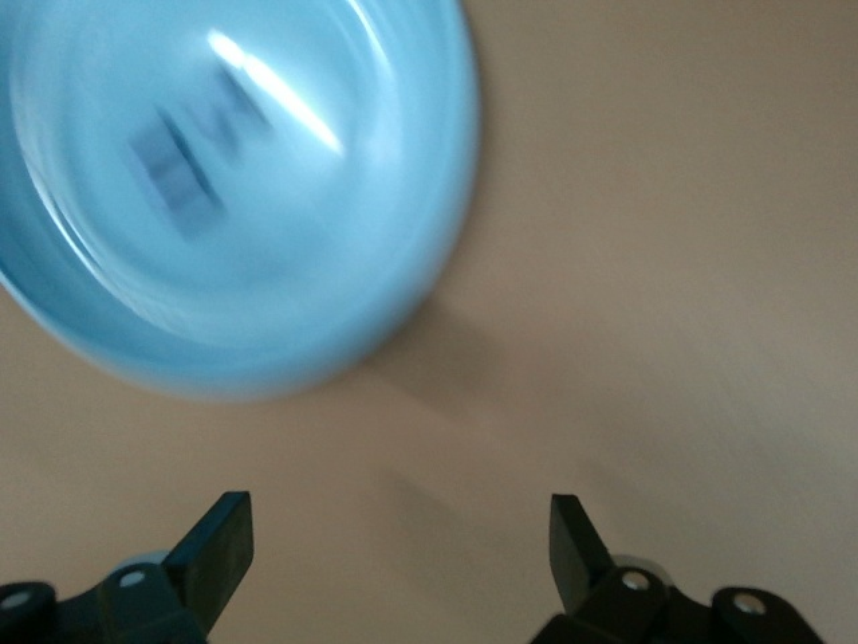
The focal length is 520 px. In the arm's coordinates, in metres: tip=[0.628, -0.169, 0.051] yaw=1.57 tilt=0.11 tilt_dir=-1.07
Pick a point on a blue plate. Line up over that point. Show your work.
Blue plate: at (236, 180)
Spot straight below the gripper: (421, 457)
Gap right in the picture ≈ -0.069 m
Gap up in the picture ≈ 0.115 m
Picture right, in the arm's axes = (cos(yaw), sin(yaw)) = (cos(1.57), sin(1.57)) = (0.001, 1.000)
Picture up, in the arm's axes = (-sin(yaw), cos(yaw)) = (-1.000, 0.001)
Move = gap right × picture right + gap up × picture up = -0.069 × (0.001, 1.000) + 0.115 × (-1.000, 0.001) = (-0.115, -0.069) m
Goal = tip + move = (0.628, -0.169) + (-0.115, -0.069) = (0.513, -0.238) m
Length of the move = √((-0.115)² + (-0.069)²) = 0.134 m
Already lined up (within 0.02 m)? 0.134 ≥ 0.02, so no
